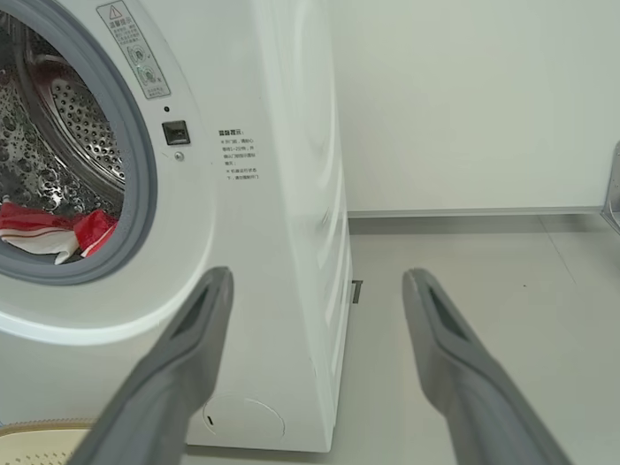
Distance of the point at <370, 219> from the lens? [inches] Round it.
44in

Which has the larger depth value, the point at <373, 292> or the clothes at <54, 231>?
the point at <373, 292>

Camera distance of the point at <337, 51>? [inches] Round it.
33in

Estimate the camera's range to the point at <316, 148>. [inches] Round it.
20in

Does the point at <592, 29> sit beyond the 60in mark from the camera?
nope

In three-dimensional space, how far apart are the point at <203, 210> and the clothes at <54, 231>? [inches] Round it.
10in

